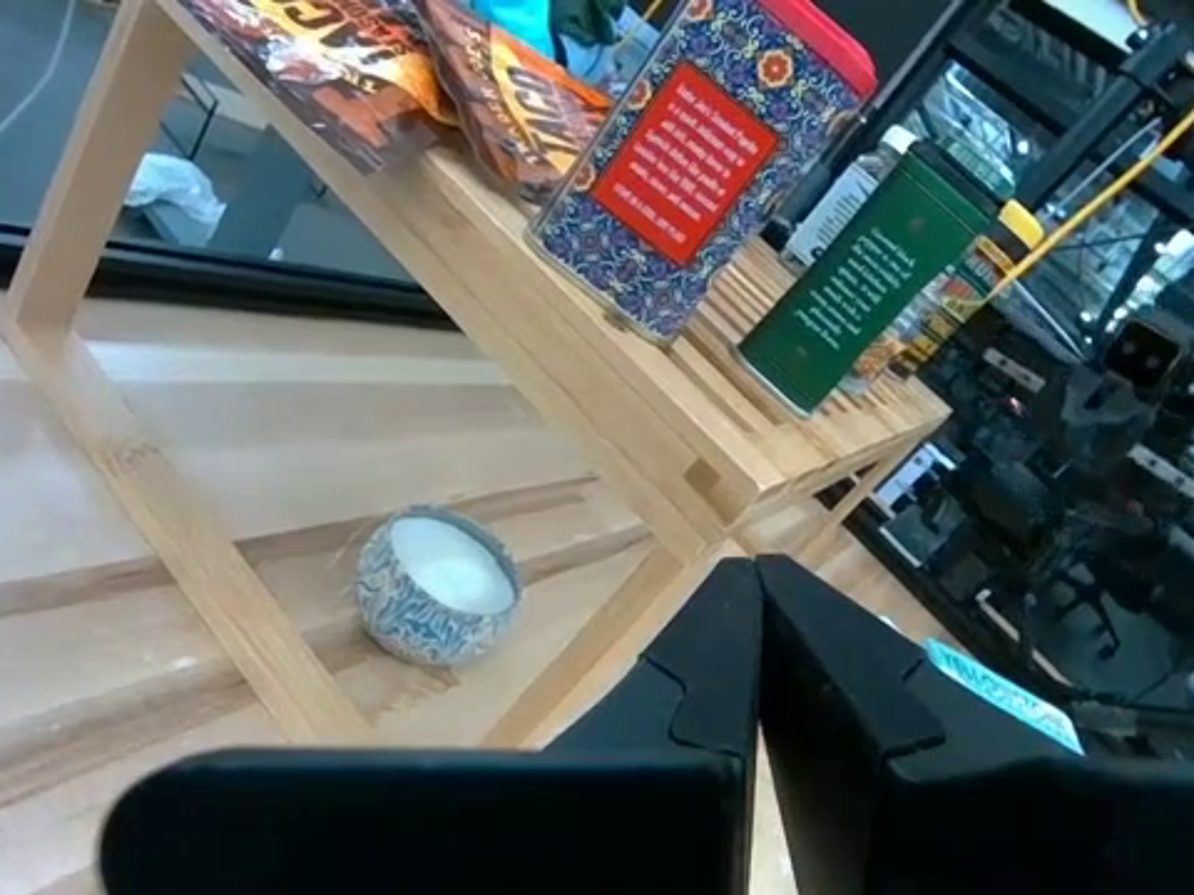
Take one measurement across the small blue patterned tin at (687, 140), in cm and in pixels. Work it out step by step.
Physical size ≈ 4.2 cm
Edge pixels: (629, 93), (770, 207)
Size in the image = √((770 - 629)² + (207 - 93)²) = 181 px
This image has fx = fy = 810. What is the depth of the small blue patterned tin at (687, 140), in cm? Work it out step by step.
Depth = focal length · physical size / size in the image = 810 · 4.2 / 181 = 18.8 cm
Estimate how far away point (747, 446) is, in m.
0.188
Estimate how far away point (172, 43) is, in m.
0.259
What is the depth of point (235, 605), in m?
0.275
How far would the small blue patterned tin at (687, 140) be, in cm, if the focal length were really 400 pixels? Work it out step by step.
Depth = focal length · physical size / size in the image = 400 · 4.2 / 181 = 9.3 cm
